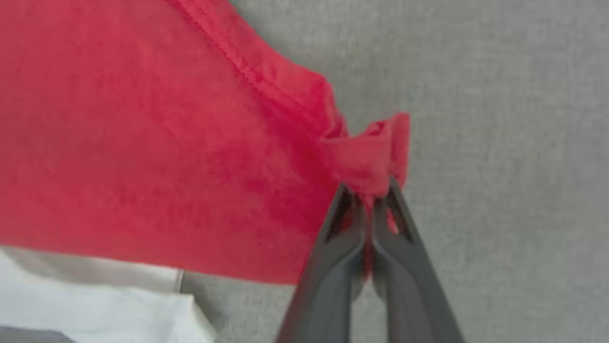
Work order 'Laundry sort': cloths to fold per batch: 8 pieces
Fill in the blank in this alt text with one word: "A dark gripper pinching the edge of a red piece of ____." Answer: Fabric
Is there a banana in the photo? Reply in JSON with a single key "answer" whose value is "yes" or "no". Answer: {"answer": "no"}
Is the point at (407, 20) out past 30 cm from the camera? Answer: no
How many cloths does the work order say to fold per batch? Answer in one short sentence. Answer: The work order says to fold 8 pieces per batch.
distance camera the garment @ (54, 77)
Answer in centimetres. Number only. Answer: 17.2
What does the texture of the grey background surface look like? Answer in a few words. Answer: Finely mottled, like woven fabric
